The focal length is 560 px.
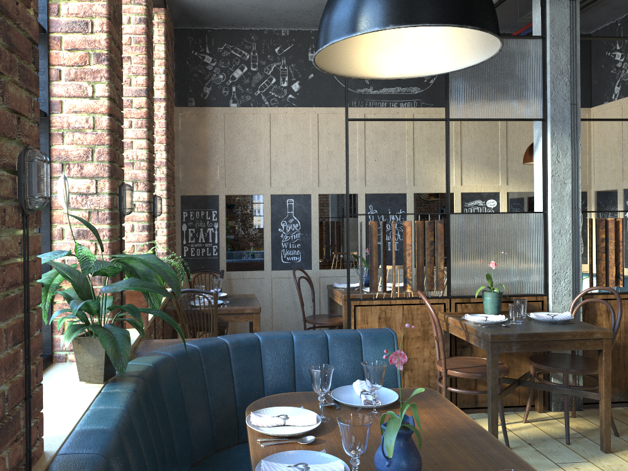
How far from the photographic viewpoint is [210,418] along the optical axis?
248 centimetres

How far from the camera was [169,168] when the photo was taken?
4.84 metres

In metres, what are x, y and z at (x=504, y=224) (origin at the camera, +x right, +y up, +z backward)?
(1.36, 0.08, -4.13)

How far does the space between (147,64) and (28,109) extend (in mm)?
2338

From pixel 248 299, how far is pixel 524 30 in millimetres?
4029

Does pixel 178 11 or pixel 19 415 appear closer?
pixel 19 415

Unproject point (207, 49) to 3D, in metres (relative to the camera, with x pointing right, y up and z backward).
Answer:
(-1.07, 1.86, -5.44)

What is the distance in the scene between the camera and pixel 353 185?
225 inches

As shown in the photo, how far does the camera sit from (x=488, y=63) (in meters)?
4.08

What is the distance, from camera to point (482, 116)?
13.4 ft

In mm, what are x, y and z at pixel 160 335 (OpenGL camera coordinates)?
(-1116, -731, -3986)

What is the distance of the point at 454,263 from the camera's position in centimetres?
407

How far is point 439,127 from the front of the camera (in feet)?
19.2

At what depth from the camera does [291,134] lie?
5591mm

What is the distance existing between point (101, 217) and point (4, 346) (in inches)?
46.4

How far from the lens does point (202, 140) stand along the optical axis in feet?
17.9

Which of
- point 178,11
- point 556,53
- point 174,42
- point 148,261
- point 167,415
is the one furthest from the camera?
point 174,42

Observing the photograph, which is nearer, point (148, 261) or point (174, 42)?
point (148, 261)

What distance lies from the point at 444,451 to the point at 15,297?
1355mm

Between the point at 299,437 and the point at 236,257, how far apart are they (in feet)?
12.3

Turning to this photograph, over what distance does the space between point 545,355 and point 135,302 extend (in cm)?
274

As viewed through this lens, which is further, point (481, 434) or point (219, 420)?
point (219, 420)

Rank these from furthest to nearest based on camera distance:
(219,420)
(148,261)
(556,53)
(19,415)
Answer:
1. (556,53)
2. (219,420)
3. (148,261)
4. (19,415)
